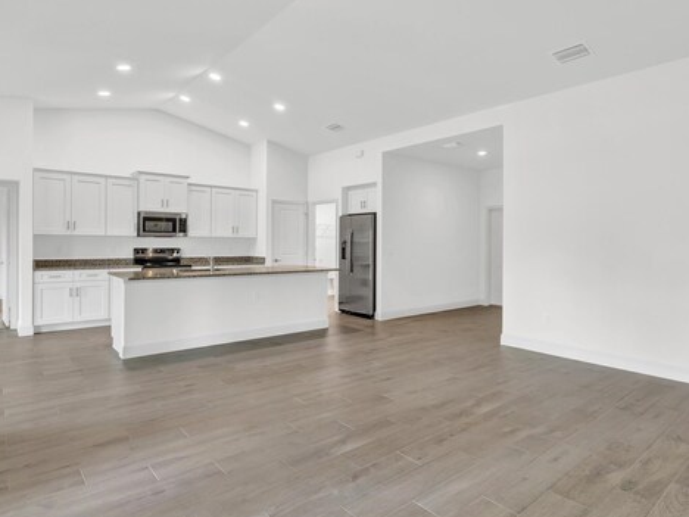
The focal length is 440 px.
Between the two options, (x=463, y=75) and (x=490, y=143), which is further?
(x=490, y=143)

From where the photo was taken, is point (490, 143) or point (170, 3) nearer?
point (170, 3)

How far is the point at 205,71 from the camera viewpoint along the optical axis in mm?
5815

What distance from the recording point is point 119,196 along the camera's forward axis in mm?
7143

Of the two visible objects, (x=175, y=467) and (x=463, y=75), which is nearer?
(x=175, y=467)

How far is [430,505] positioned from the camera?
2.18 metres

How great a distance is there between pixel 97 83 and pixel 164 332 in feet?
11.3

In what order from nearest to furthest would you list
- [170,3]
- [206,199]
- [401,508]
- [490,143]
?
[401,508] < [170,3] < [490,143] < [206,199]

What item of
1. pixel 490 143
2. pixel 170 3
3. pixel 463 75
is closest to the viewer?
pixel 170 3

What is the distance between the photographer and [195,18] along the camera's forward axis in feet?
13.8

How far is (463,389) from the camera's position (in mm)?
3827

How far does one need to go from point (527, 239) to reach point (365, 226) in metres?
2.90

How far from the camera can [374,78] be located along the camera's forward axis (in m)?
5.27

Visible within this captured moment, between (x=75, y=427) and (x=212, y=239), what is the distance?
546 centimetres

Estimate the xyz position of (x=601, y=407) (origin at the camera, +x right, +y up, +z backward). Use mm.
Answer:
(2043, -1174, -3409)

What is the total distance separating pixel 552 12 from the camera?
11.6ft

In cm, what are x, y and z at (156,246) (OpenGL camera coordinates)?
(-327, 22, -777)

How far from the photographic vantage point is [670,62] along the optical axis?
3.91 meters

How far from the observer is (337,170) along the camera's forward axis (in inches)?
320

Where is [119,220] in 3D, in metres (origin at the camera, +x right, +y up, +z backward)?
(-3.59, 0.63, -7.15)

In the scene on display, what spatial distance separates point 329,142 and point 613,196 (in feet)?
15.8

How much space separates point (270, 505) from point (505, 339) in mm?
3985

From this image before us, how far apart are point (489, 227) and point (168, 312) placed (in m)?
6.23
